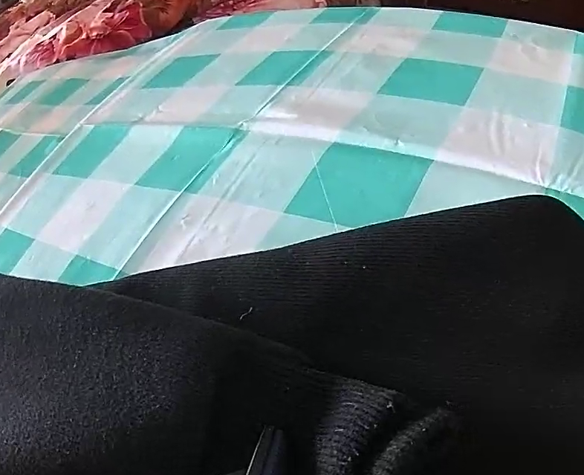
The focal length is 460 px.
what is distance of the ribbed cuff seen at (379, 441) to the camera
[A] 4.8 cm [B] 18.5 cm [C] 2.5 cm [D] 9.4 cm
D
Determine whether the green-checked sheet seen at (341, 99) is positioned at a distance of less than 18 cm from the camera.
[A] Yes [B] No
B
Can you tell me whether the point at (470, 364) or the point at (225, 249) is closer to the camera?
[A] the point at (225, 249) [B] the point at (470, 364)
B
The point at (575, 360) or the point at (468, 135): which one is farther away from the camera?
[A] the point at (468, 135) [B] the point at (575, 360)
A
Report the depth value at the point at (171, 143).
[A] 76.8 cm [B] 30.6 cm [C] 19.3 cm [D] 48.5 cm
B
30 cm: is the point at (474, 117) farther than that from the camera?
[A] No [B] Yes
A
